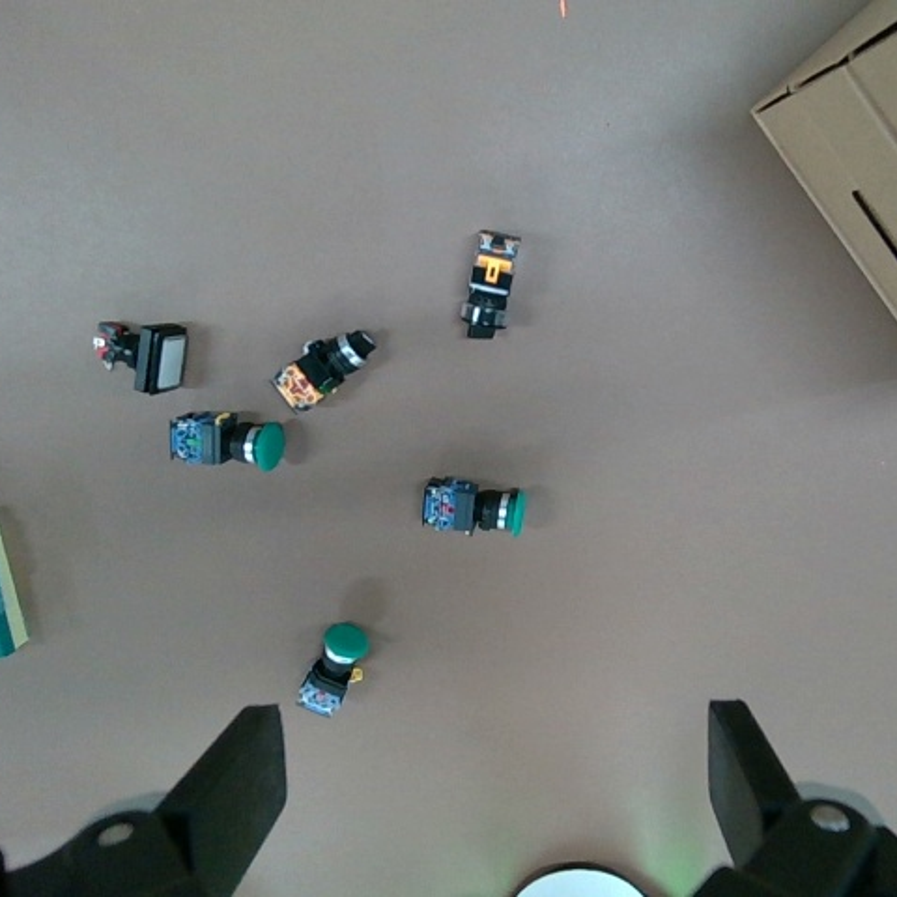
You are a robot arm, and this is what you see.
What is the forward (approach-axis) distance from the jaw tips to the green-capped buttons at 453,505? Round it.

approx. 0.40 m

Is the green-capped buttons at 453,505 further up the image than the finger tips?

yes

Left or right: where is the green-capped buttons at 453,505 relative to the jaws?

left

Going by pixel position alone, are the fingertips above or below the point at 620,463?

below

